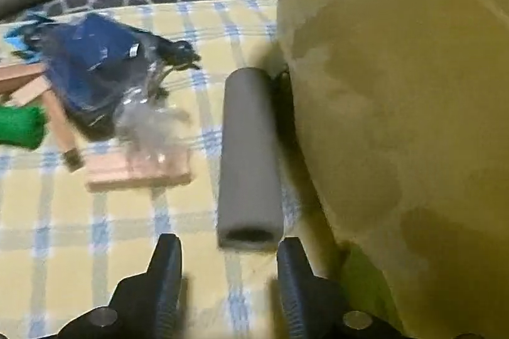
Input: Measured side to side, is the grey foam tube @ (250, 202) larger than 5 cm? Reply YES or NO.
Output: NO
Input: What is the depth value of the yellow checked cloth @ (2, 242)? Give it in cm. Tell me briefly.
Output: Seen from the camera, the yellow checked cloth @ (2, 242) lies at a depth of 16.2 cm.
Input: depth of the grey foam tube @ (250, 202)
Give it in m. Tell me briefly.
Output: The grey foam tube @ (250, 202) has a depth from the camera of 0.159 m.
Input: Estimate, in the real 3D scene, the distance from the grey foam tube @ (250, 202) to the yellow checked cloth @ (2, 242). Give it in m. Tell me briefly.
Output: Straight-line distance, the grey foam tube @ (250, 202) to the yellow checked cloth @ (2, 242): 0.121 m.
